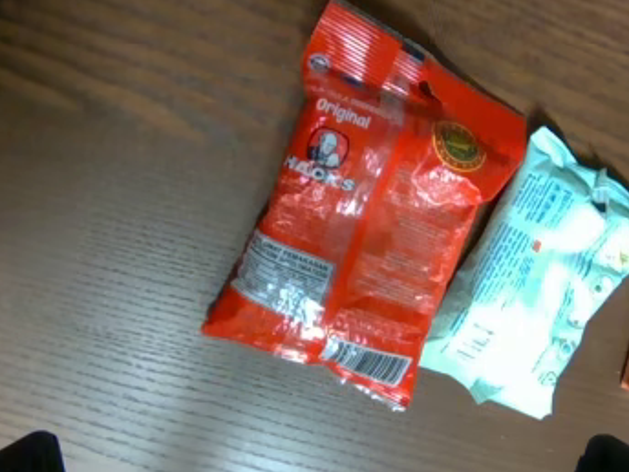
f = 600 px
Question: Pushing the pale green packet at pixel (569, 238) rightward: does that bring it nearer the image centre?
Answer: no

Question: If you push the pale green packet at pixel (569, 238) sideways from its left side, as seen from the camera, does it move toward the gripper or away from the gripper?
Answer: away from the gripper

